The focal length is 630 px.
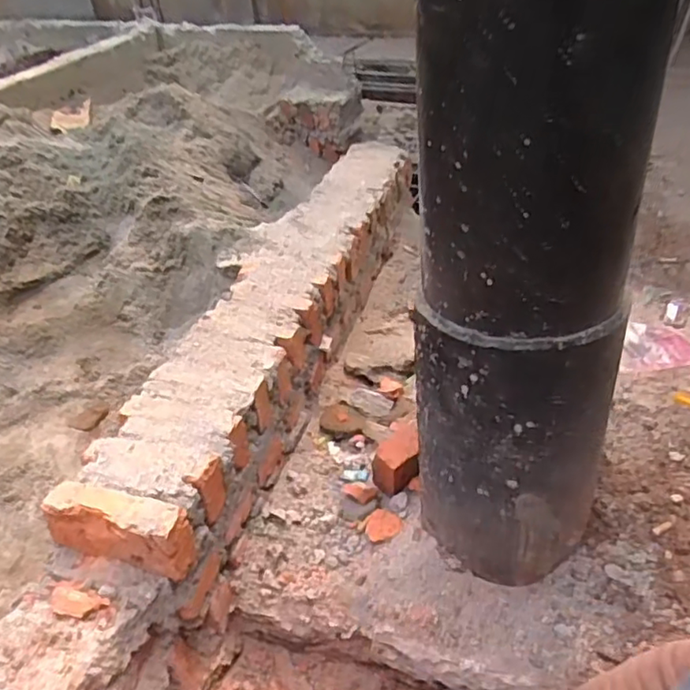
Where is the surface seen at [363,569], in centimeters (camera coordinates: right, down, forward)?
(2.4, 28.0, 78.6)

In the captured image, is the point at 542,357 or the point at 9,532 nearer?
the point at 542,357

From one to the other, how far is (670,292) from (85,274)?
3.842 feet

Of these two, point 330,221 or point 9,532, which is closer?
point 9,532

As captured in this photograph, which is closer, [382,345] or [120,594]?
[120,594]

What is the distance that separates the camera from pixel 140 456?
718 mm

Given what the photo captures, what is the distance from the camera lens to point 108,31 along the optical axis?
6.905ft

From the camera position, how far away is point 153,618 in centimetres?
67.1

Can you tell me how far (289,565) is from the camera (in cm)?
81.5

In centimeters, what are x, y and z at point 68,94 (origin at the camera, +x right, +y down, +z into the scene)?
(-73.2, -66.3, 167.3)

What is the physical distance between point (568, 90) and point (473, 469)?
1.219 feet

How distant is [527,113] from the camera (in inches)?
16.76

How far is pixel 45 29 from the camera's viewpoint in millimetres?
2224

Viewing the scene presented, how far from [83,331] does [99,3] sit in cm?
184.7

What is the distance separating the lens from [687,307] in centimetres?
113.2

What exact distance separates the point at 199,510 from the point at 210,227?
642 millimetres

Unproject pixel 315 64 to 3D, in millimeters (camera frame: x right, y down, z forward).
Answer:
(-84, -814, 1823)

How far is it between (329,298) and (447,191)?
0.548 metres

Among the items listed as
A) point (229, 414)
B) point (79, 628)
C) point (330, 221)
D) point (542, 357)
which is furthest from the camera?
point (330, 221)

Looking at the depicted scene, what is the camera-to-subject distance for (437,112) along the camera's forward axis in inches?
18.70

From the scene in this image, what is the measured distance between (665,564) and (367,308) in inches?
26.53

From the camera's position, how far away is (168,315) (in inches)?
48.00

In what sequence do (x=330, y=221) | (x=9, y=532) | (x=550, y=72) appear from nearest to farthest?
1. (x=550, y=72)
2. (x=9, y=532)
3. (x=330, y=221)
